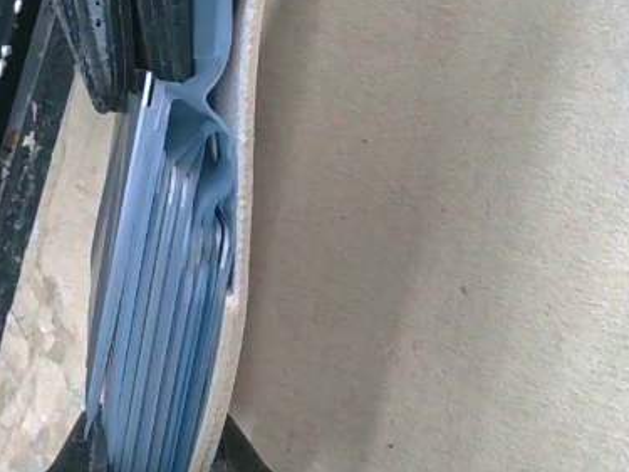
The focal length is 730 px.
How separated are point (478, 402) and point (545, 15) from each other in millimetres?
91

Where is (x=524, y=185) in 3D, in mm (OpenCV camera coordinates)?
(46, -11, 178)

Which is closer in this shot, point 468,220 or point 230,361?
point 230,361

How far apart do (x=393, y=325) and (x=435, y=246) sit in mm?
21

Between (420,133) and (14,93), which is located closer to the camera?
(420,133)

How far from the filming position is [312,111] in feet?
0.666

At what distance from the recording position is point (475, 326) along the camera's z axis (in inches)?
6.88

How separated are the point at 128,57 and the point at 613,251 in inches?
4.28

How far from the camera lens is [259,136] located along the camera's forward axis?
208mm

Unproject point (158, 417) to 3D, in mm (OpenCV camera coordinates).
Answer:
(-23, 27, 107)

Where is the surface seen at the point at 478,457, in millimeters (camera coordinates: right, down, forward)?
(35, 49, 168)

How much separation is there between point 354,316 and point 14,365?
0.118 meters

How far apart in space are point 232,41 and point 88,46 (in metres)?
0.042

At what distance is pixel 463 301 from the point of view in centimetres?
17.7

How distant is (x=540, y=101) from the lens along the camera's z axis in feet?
0.591

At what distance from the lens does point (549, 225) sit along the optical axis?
0.174 m

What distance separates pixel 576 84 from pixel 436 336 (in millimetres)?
64

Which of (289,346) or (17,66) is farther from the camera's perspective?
(17,66)

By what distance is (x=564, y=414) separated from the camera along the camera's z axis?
16.4 centimetres

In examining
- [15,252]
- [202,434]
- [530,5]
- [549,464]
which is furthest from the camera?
[15,252]

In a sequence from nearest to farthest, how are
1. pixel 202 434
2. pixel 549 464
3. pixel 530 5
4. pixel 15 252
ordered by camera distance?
pixel 202 434, pixel 549 464, pixel 530 5, pixel 15 252

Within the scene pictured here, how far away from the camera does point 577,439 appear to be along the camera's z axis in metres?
0.162

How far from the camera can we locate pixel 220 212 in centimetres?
10.3
